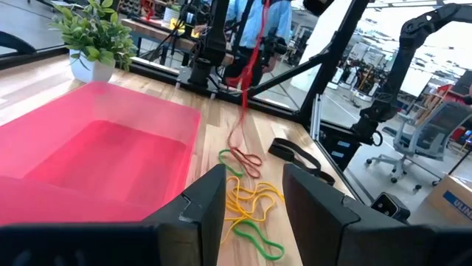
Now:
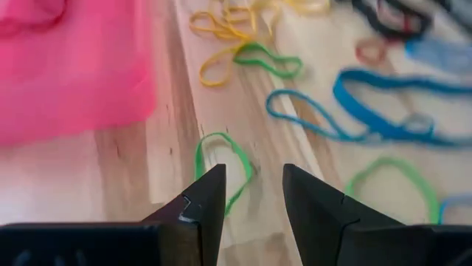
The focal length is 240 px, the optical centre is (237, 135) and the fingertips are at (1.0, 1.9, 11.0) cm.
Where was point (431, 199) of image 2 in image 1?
out of view
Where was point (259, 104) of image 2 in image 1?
out of view
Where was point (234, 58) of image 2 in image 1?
[233, 227]
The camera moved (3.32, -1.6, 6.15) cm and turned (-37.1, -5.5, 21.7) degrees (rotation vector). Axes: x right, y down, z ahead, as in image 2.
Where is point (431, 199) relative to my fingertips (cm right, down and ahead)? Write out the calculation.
In image 1: out of view, so can't triangulate
Estimated depth ≈ 18.0 cm
Right of the camera ≈ 14.8 cm
Down from the camera ≈ 4.9 cm
From the fingertips = (right, down, depth) - fingertips = (14.8, 4.9, 18.0) - (1.0, 1.9, 11.0) = (13.8, 3.0, 7.0) cm
Between the fingers? no
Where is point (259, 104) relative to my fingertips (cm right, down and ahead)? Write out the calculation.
In image 1: out of view, so can't triangulate
Estimated depth ≈ 22.2 cm
Right of the camera = (x - centre x) · depth / focal length = (259 - 237) · 22.2 / 240 = 2.0 cm
Down from the camera = (y - centre y) · depth / focal length = (104 - 135) · 22.2 / 240 = -2.9 cm
From the fingertips = (right, down, depth) - fingertips = (2.0, -2.9, 22.2) - (1.0, 1.9, 11.0) = (1.0, -4.8, 11.2) cm
Between the fingers? no
